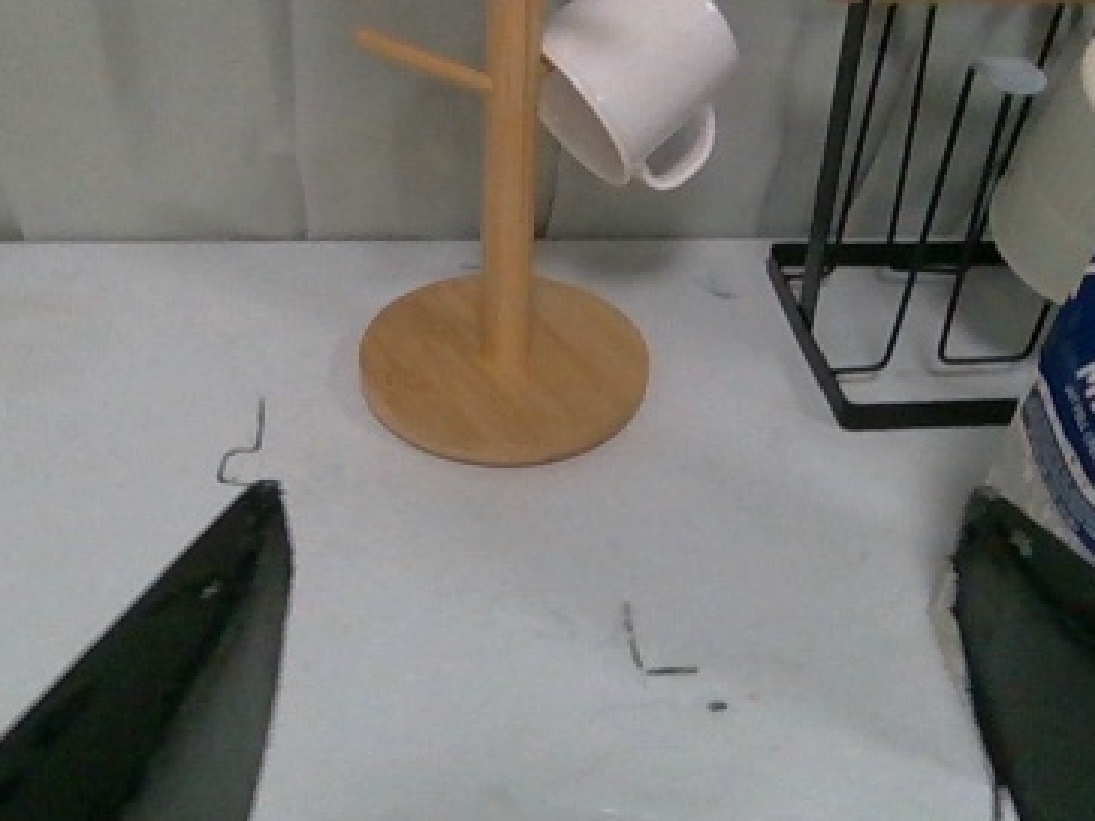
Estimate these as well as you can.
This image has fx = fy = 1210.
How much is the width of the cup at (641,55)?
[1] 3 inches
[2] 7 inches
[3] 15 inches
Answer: 1
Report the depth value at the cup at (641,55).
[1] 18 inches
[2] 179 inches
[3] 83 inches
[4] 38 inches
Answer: 1
